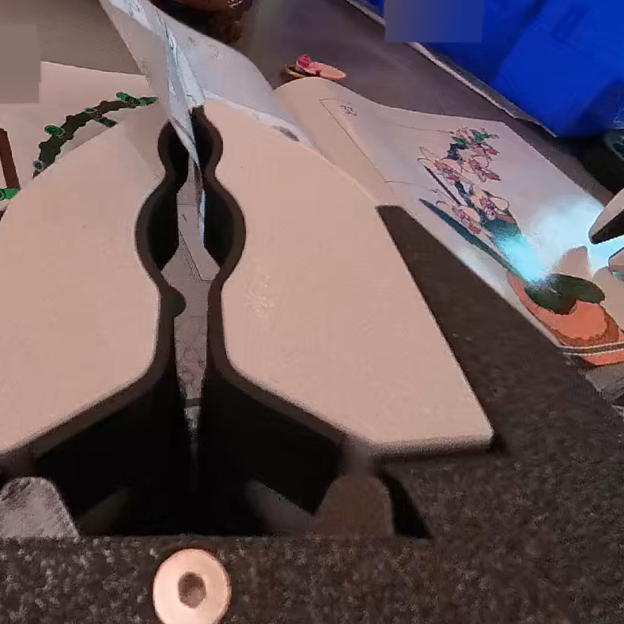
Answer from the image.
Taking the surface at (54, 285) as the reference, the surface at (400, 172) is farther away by 0.230 metres.
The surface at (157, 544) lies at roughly 0.058 metres from the camera.
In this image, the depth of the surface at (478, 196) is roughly 0.340 metres.
